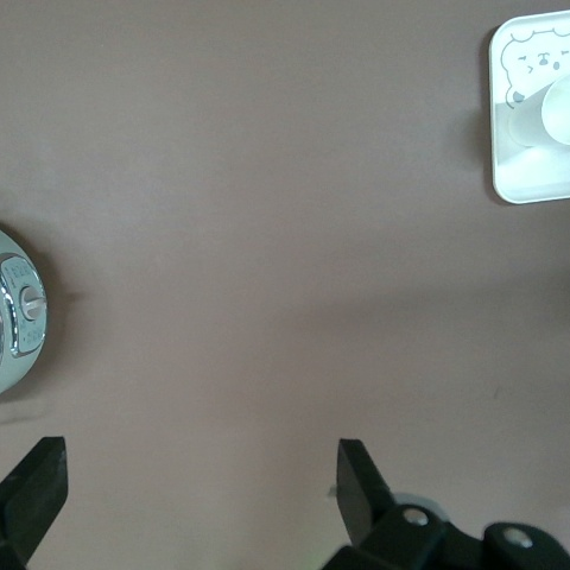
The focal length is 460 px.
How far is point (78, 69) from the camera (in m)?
0.577
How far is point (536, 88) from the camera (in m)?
0.570
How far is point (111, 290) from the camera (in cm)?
62.1
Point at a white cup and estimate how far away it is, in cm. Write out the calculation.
Position in the image: (565, 113)
Edge pixels: (556, 80), (558, 143)
Apparent span = √((558 - 556)² + (143 - 80)²) = 63 px
Physical span ≈ 7.4 cm
Distance from the camera = focal length · physical span / apparent span = 460 · 7.4 / 63 = 54.0 cm
